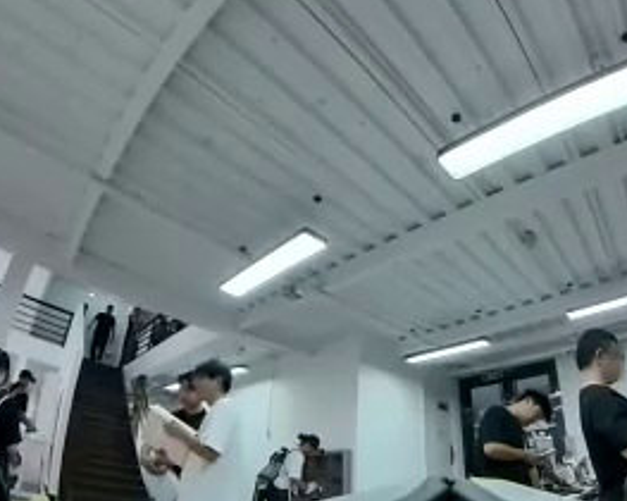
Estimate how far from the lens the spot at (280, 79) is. 2.01 metres
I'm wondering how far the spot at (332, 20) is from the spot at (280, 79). 0.45 metres
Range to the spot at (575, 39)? 1.39 metres
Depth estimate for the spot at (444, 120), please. 2.02 metres
